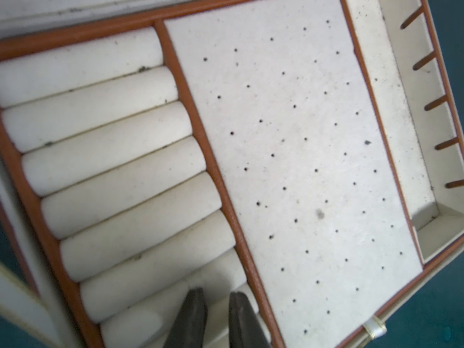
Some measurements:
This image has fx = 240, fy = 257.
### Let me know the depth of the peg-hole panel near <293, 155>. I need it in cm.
~10.5 centimeters

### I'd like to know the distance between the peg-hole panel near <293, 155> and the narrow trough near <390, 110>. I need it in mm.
~88 millimeters

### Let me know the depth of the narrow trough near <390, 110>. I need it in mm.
~146 millimeters

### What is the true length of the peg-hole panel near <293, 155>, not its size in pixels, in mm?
~145 millimeters

